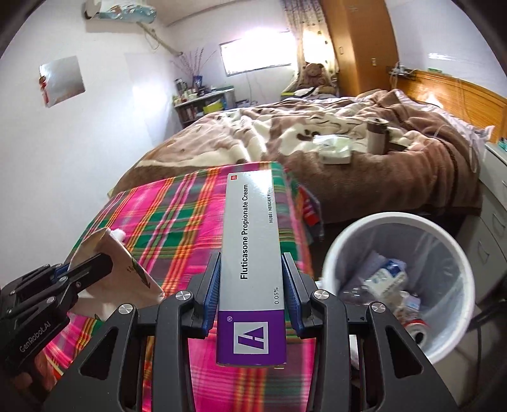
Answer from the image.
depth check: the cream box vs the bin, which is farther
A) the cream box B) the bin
B) the bin
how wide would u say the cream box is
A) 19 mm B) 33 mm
B) 33 mm
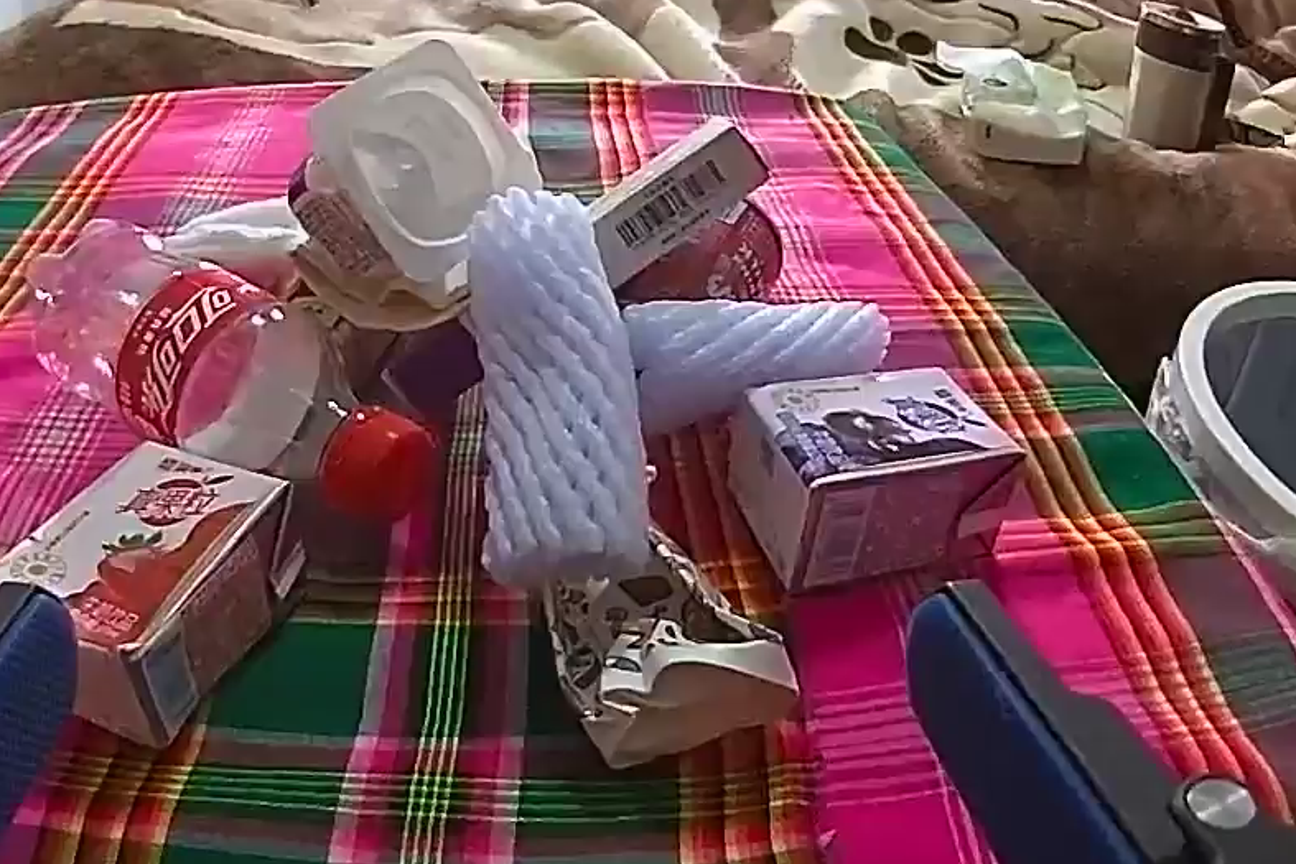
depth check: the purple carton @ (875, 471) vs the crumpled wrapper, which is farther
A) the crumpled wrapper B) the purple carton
B) the purple carton
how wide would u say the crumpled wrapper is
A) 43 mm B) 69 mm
A) 43 mm
